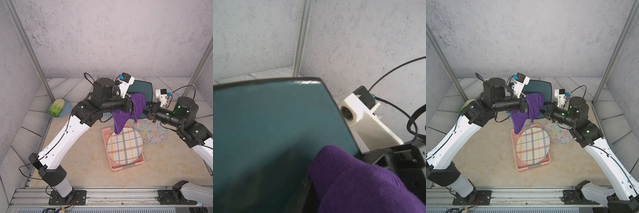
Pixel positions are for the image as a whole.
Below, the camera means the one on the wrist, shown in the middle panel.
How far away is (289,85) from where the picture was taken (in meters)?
0.105

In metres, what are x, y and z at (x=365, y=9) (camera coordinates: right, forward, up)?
(0.182, 0.464, 0.350)

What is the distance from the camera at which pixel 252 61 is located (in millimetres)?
528

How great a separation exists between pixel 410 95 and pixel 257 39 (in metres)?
0.663

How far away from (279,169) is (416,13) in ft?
1.901

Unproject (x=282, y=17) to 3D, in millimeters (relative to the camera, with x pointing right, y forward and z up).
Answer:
(-152, 521, 346)

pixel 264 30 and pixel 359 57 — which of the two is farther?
pixel 359 57

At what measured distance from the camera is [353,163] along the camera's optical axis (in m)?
0.068

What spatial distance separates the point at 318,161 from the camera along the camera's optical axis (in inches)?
2.93

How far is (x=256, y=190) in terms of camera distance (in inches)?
2.79

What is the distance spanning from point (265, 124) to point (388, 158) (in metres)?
0.119

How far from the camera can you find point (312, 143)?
96 millimetres

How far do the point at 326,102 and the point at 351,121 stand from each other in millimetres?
47

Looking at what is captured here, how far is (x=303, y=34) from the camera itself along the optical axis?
62.8 cm

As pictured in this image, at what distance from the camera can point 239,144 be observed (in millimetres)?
74

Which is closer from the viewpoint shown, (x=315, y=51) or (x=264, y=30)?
(x=264, y=30)

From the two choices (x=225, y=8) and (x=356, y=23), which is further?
(x=356, y=23)
